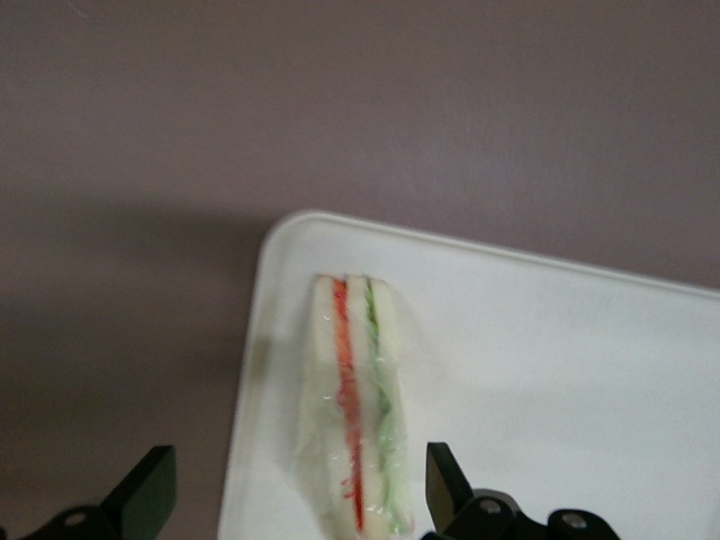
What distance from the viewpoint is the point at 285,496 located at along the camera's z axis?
0.31 metres

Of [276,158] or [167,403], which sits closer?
[276,158]

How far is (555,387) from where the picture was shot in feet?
0.98

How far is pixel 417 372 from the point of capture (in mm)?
295

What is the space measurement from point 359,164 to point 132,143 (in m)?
0.14

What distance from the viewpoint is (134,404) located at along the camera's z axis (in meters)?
0.29

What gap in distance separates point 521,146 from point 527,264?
75 millimetres

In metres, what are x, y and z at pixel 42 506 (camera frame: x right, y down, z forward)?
(-0.226, 0.163, 0.306)

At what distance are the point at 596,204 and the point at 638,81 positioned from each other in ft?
0.25

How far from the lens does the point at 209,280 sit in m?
0.28

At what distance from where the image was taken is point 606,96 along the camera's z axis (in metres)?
0.27

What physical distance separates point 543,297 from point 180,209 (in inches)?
9.53

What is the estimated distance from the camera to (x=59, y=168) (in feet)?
0.88

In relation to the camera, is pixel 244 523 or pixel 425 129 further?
pixel 244 523

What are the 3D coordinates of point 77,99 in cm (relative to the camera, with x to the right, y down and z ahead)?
(-17.2, -10.6, 26.1)

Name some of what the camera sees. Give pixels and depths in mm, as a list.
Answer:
- sandwich [358,417]: 235 mm
- cream tray [563,372]: 298 mm

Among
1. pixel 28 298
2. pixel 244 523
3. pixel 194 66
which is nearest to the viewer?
pixel 194 66

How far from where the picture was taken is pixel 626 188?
278 mm
